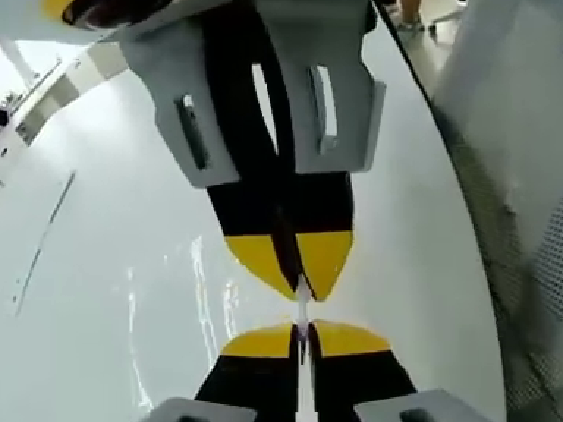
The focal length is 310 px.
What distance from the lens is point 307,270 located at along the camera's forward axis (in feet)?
0.41

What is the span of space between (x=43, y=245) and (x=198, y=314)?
366mm

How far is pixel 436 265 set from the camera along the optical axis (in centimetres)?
18.6

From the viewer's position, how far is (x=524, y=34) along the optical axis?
14.3cm

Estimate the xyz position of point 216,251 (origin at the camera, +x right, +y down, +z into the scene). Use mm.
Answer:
(-56, 35, 264)

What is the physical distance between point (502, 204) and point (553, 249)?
6.3 centimetres

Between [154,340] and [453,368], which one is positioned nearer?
[453,368]

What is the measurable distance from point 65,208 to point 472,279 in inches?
21.75

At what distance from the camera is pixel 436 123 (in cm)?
25.3

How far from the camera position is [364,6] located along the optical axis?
6.6 centimetres

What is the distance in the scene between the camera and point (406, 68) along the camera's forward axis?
1.018 feet

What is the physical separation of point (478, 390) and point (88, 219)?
1.527 feet

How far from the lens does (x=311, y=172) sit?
3.91 inches

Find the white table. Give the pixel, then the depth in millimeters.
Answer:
(85,309), 282 millimeters

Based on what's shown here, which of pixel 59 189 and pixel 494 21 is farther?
pixel 59 189

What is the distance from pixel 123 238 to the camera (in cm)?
32.4

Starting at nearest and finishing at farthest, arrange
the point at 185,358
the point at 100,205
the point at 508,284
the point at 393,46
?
the point at 508,284 < the point at 185,358 < the point at 393,46 < the point at 100,205

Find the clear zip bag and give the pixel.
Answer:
(301, 305)

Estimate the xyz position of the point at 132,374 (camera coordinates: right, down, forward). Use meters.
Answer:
(-0.129, 0.144, 0.220)
